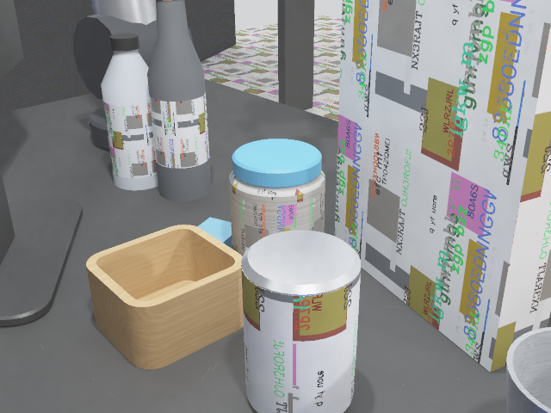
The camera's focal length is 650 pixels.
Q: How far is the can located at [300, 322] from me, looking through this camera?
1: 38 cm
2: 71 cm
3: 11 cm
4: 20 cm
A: 1
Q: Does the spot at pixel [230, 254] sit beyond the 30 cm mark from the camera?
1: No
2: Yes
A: 2
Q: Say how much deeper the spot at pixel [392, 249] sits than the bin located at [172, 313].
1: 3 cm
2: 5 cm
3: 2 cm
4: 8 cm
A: 4
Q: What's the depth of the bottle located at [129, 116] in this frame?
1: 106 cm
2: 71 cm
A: 2
